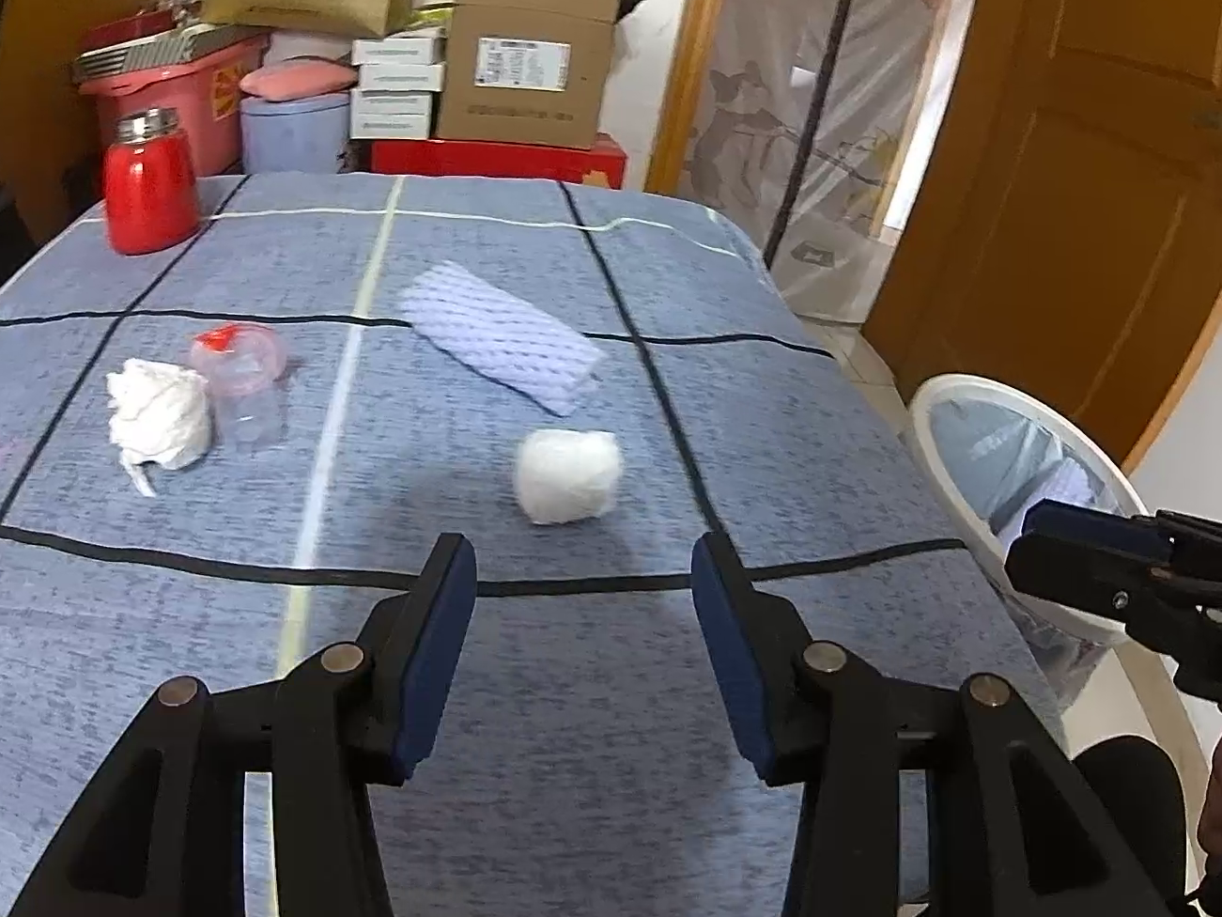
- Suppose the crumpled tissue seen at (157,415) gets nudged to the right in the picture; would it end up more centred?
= yes
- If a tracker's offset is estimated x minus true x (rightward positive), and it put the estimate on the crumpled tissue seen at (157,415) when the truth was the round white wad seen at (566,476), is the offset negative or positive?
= negative
